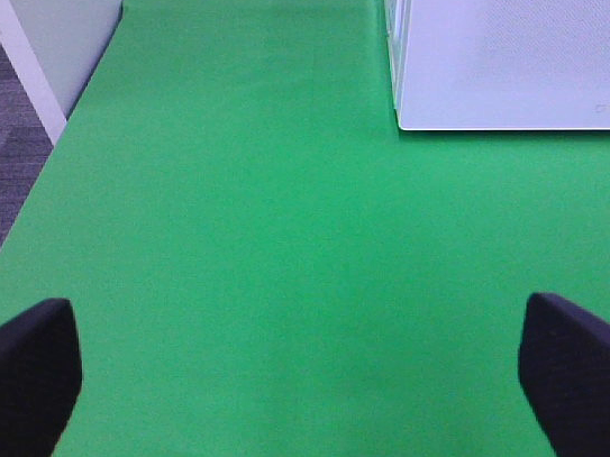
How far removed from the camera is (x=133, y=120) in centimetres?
57.1

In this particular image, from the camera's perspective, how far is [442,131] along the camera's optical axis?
1.745 ft

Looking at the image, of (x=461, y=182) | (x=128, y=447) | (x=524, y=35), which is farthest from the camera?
(x=461, y=182)

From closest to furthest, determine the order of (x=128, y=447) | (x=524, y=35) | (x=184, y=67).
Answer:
(x=128, y=447)
(x=524, y=35)
(x=184, y=67)

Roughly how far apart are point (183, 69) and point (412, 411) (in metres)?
0.445

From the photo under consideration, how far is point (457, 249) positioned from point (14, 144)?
68.91 inches

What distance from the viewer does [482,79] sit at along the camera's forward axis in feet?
1.540

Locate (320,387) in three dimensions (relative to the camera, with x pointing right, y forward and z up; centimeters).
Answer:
(1.1, 38.2, -10.7)

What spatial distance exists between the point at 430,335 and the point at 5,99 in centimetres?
201.3

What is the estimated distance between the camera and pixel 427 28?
0.435 meters

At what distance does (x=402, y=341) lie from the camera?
0.400 metres

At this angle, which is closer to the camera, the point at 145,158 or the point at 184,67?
the point at 145,158

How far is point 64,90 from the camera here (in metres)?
0.597

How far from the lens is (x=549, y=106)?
1.597 feet

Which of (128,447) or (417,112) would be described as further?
(417,112)

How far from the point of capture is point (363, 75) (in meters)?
0.596

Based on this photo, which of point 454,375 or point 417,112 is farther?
point 417,112

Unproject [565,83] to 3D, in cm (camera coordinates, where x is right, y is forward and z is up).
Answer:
(22.1, 46.9, 12.3)

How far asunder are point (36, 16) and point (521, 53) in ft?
1.494

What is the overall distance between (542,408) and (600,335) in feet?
0.083

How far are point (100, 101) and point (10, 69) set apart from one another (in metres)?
1.841

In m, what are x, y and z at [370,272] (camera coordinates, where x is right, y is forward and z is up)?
(0.051, 0.438, -0.034)

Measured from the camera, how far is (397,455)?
0.353m
